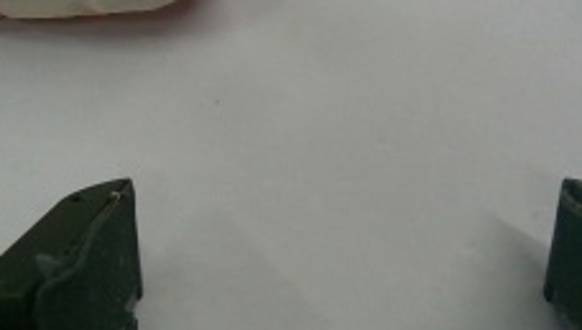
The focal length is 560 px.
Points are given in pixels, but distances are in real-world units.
<question>I'm wondering how far the point at 256,165 is from the point at 169,198. Round it.</question>
<answer>Roughly 2 cm in a straight line.</answer>
<question>Quick one: depth of the point at 514,101? Round it.</question>
<answer>Roughly 14 cm from the viewpoint.</answer>
<question>Range to the point at 256,165? Round it.</question>
<answer>13 cm.</answer>
<question>The point at 562,80 closer than 18 cm to the lens? (Y/N)</question>
<answer>Y</answer>
<question>Depth order question: does the point at 6,308 come after the point at 169,198 going away from the camera? (Y/N)</question>
<answer>N</answer>
<question>I want to know how far the point at 159,244 is from the camera. Round it.</question>
<answer>That's 11 cm.</answer>
<question>depth of the point at 47,83
Round it.</question>
<answer>Maybe 14 cm.</answer>
<question>Please give distance of the point at 47,83 from the point at 159,244. Round it.</question>
<answer>I'd say 5 cm.</answer>
